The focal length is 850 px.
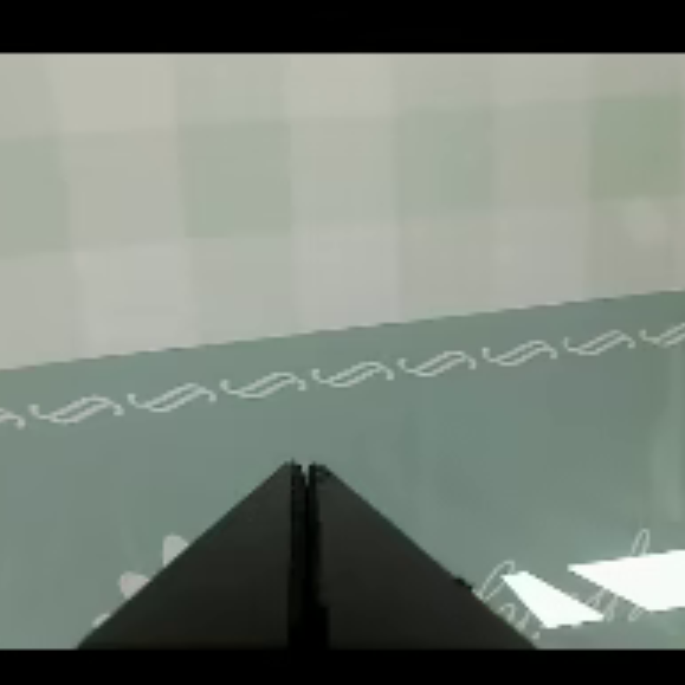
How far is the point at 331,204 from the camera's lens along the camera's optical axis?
1.032 ft

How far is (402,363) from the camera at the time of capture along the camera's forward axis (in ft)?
1.099

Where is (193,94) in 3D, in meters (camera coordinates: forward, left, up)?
(0.294, 0.051, 0.085)

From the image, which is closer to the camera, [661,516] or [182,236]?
[182,236]

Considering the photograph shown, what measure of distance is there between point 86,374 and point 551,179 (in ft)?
0.625

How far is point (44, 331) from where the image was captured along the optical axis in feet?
0.982

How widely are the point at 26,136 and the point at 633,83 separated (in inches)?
8.83

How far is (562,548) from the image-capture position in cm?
37.2

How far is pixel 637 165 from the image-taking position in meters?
0.340

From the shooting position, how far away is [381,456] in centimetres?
34.2

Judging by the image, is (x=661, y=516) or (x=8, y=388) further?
(x=661, y=516)

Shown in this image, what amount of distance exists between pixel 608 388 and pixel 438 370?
77mm

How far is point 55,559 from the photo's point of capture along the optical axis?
0.318m

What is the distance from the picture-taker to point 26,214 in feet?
0.950

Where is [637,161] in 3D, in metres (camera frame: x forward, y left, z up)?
(0.340, -0.116, 0.071)

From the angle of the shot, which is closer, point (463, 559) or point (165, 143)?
point (165, 143)

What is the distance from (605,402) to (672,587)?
0.100 meters

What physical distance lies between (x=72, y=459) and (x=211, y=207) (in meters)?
0.106

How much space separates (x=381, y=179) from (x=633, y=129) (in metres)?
0.103

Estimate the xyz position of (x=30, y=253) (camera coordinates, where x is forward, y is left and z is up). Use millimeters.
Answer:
(292, 108, 31)

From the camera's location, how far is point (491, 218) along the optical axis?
13.02 inches
